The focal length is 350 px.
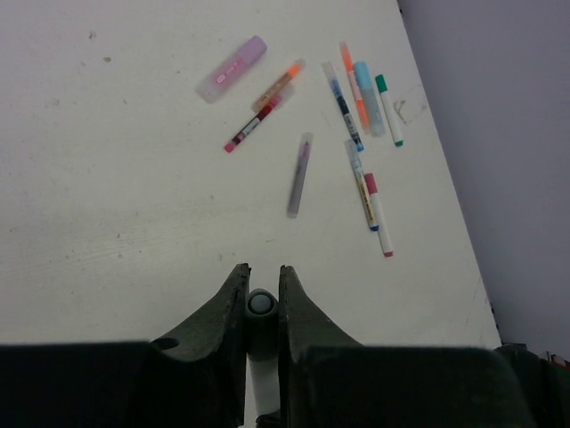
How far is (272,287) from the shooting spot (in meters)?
0.39

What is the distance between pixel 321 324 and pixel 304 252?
336mm

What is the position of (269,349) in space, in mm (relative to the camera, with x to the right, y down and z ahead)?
(-8, 48, 124)

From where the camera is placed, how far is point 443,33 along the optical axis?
25.74 inches

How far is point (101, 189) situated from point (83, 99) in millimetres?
90

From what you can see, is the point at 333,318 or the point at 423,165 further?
the point at 423,165

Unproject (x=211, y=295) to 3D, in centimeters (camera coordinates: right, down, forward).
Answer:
(-8.0, 8.0, 35.3)

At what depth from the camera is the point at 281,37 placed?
1.579 ft

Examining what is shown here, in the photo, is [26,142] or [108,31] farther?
[108,31]

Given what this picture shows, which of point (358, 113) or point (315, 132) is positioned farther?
point (358, 113)

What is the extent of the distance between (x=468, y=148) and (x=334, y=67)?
0.31 m

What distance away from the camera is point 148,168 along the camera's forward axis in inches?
13.70

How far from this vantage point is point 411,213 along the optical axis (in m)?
0.54

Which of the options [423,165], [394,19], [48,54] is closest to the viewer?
[48,54]

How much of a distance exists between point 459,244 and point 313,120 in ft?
1.10

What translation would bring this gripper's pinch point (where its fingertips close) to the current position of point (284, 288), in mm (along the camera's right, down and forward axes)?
(6, -1, -32)

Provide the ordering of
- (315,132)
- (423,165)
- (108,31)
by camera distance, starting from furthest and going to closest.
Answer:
(423,165) > (315,132) > (108,31)

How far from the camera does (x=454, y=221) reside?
1.973 ft

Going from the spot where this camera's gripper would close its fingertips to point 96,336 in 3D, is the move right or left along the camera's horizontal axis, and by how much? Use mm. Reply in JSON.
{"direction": "left", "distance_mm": 158}

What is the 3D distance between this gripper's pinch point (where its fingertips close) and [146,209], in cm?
23.4

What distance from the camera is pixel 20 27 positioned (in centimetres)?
31.5

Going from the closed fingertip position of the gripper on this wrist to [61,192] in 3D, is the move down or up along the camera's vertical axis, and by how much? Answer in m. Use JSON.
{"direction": "up", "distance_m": 0.046}

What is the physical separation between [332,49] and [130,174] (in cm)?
36.4

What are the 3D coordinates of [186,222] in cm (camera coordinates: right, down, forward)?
(-10.7, 0.6, 35.6)

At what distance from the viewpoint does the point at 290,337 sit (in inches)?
3.11

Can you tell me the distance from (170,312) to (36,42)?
280 millimetres

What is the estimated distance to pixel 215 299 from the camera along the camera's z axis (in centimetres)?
10.7
